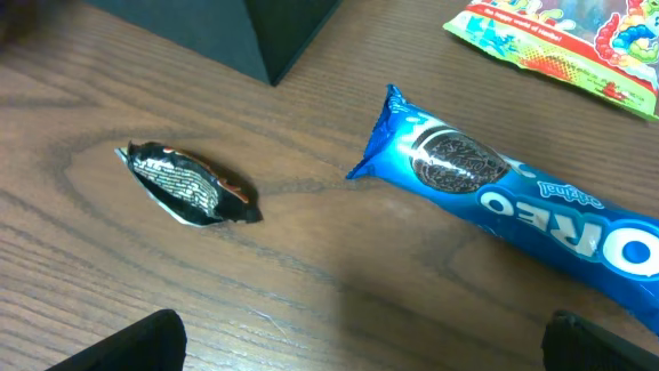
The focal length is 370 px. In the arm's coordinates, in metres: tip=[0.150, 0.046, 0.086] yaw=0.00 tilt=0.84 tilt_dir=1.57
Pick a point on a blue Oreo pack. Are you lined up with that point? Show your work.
Blue Oreo pack: at (656, 263)
Going straight down, the gripper lands at: (361, 352)
Offset right in the image ~ 0.129 m
Offset up in the image ~ 0.036 m
Image right, in the arm's axes = (cos(yaw), sin(yaw)) = (cos(0.00), sin(0.00)) = (1.000, 0.000)
Image up, in the arm's axes = (-sin(yaw), cos(yaw)) = (0.000, 1.000)
Move = offset right * image right + offset up * image up = 0.129 * (1.000, 0.000) + 0.036 * (0.000, 1.000) = (0.129, 0.036) m
New position = tip + move = (0.150, 0.046) + (0.129, 0.036) = (0.279, 0.082) m
Length of the move = sqrt(0.129**2 + 0.036**2) = 0.134 m
Lined up (within 0.02 m)? 0.134 >= 0.02, so no
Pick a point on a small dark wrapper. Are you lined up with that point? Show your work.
Small dark wrapper: at (191, 192)
Going straight down, the gripper lands at: (361, 352)
Offset right in the image ~ -0.089 m
Offset up in the image ~ 0.075 m
Image right, in the arm's axes = (cos(yaw), sin(yaw)) = (cos(0.00), sin(0.00)) = (1.000, 0.000)
Image up, in the arm's axes = (-sin(yaw), cos(yaw)) = (0.000, 1.000)
Move = offset right * image right + offset up * image up = -0.089 * (1.000, 0.000) + 0.075 * (0.000, 1.000) = (-0.089, 0.075) m
New position = tip + move = (0.150, 0.046) + (-0.089, 0.075) = (0.061, 0.121) m
Length of the move = sqrt((-0.089)**2 + 0.075**2) = 0.116 m
Lined up (within 0.02 m)? 0.116 >= 0.02, so no
